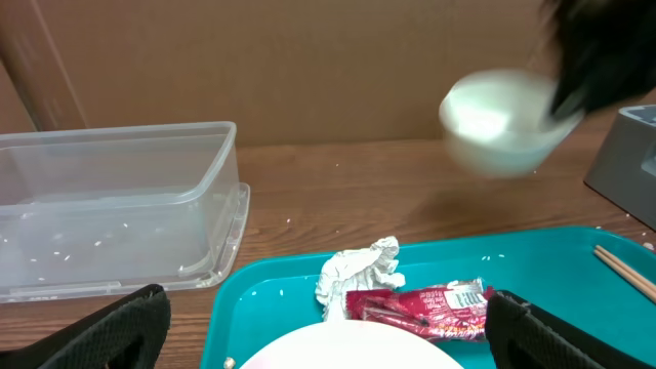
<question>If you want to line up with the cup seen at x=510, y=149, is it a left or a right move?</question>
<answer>Pretty sure it's right.</answer>
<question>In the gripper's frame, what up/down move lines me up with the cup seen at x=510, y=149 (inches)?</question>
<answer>The up/down offset of the cup seen at x=510, y=149 from the tool axis, in the gripper's own frame, is 1.1 inches down.</answer>
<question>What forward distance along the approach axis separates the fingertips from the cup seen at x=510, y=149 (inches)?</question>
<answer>8.2 inches forward.</answer>
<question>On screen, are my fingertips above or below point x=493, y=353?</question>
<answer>The fingertips appear above point x=493, y=353 in the photo.</answer>
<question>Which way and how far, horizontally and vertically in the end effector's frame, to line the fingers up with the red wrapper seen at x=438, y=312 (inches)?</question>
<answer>The alignment correction needed for the red wrapper seen at x=438, y=312 in the gripper's frame is 3.6 inches to the right and 5.6 inches down.</answer>
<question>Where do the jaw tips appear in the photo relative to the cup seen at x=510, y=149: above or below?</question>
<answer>In the photo, the jaw tips are below the cup seen at x=510, y=149.</answer>
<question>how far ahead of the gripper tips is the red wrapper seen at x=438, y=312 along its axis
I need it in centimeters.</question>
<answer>The red wrapper seen at x=438, y=312: 12.9 centimeters.</answer>
